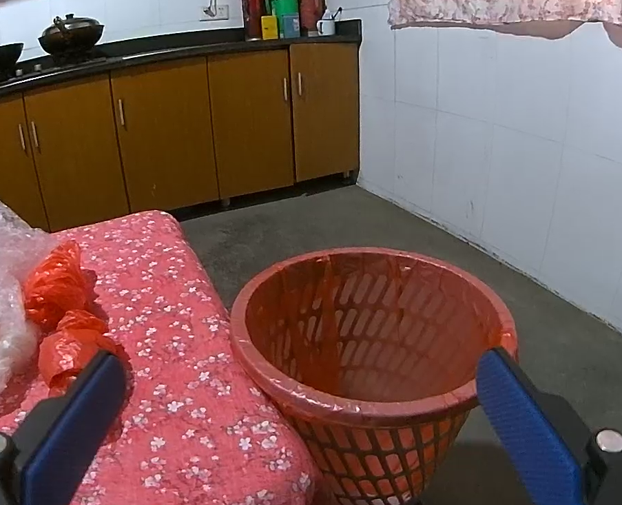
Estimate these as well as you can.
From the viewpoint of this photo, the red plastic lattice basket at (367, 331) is 56.0 centimetres away.
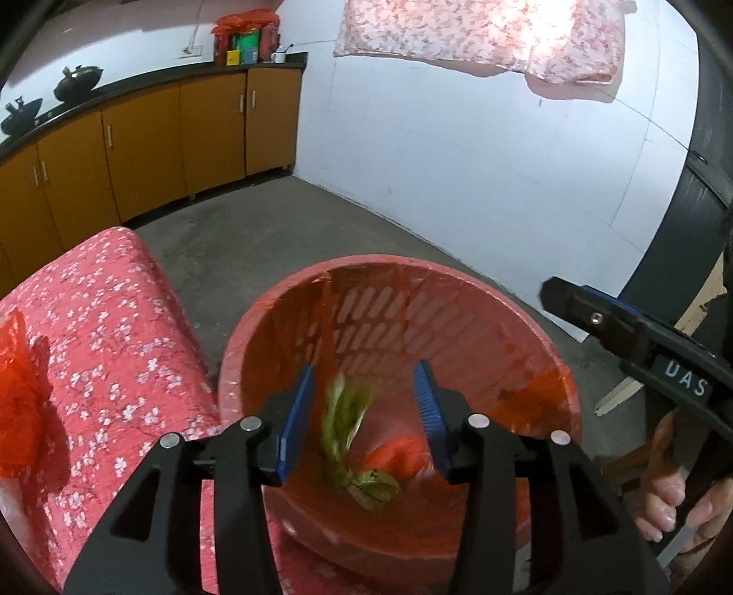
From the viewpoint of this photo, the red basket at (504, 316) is 26.6 centimetres away.
